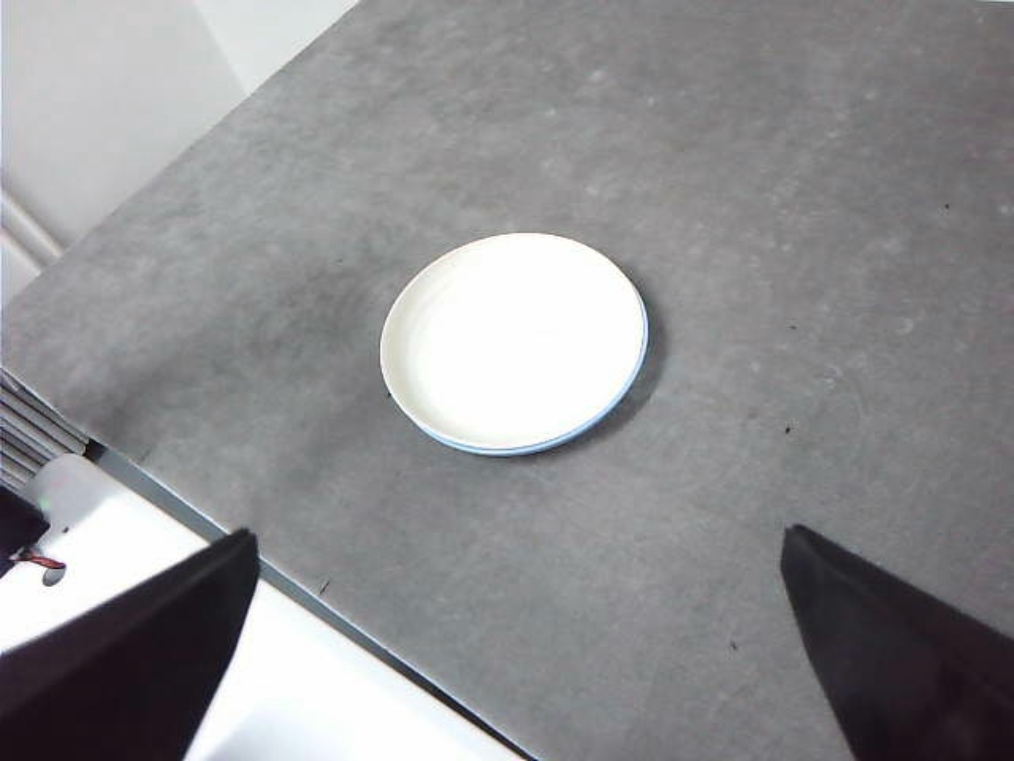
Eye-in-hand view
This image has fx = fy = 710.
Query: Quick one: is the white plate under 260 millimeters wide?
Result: yes
